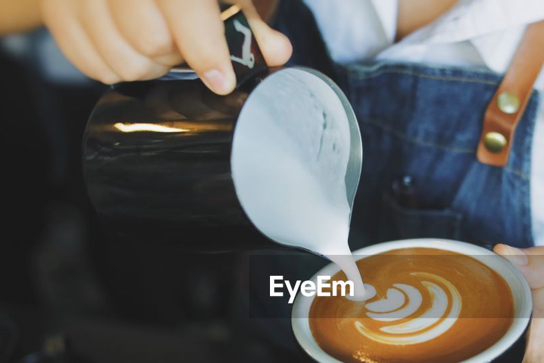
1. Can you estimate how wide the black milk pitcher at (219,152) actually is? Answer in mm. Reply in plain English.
The physical width of the black milk pitcher at (219,152) comes out to 95 mm.
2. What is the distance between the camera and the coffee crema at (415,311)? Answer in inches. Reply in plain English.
The estimated depth of the coffee crema at (415,311) from the camera is 16.5 in.
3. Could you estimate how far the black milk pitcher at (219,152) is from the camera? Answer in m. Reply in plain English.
The z-distance from the camera to the black milk pitcher at (219,152) is 0.351 m.
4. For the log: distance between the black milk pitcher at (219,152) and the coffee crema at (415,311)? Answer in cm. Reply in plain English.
The direct distance between the black milk pitcher at (219,152) and the coffee crema at (415,311) works out to 12.3 cm.
